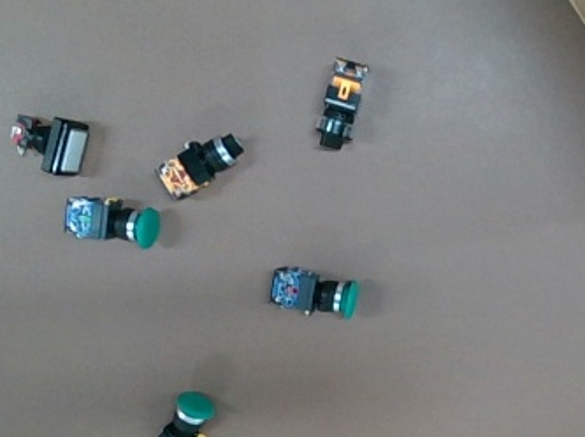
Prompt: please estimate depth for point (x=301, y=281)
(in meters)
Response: The z-distance from the camera to point (x=301, y=281) is 0.632 meters.

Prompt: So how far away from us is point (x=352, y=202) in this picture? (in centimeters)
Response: Point (x=352, y=202) lies at roughly 64.5 centimeters from the camera.

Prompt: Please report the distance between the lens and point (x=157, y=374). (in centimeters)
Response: In this image, the depth of point (x=157, y=374) is roughly 69.1 centimeters.

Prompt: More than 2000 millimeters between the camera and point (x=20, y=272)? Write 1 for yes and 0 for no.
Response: 0

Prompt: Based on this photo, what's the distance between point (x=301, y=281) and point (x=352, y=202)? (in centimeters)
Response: Between point (x=301, y=281) and point (x=352, y=202), the distance is 8.9 centimeters.

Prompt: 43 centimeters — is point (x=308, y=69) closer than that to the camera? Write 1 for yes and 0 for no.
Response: 0

